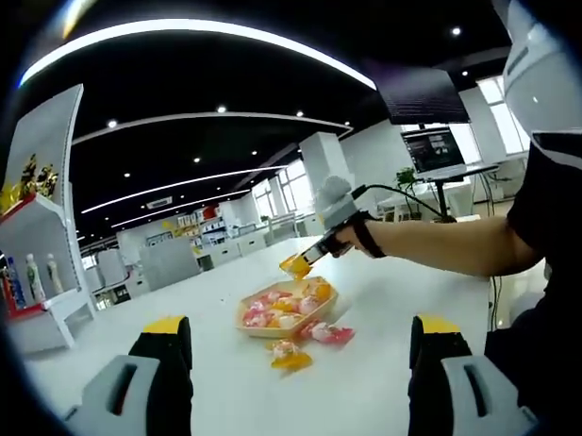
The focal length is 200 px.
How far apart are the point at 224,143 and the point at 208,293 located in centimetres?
407.0

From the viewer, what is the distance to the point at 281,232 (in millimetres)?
3013

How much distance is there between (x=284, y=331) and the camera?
262mm

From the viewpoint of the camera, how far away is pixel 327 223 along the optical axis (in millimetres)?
331

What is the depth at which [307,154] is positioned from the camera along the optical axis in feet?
15.42

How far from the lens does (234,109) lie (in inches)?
115.86

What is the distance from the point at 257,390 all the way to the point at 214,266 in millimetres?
2355

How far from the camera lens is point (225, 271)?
0.93m

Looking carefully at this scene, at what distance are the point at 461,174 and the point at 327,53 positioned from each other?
214.7 cm

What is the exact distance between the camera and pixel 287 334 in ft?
0.86

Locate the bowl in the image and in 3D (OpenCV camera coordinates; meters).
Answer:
(324, 310), at (0.055, 0.152, 0.302)

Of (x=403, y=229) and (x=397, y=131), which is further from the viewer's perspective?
(x=397, y=131)

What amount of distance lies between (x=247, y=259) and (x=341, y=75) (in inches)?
126.53

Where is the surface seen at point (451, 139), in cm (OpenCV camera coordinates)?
(84.4, -42.9, 74.2)

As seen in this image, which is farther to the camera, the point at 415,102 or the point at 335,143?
the point at 335,143

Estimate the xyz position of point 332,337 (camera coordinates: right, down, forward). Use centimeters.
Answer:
(5.4, 15.9, 22.7)

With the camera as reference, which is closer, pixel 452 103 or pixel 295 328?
pixel 295 328

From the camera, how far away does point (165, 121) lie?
2.48m

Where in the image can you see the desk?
(370,389)
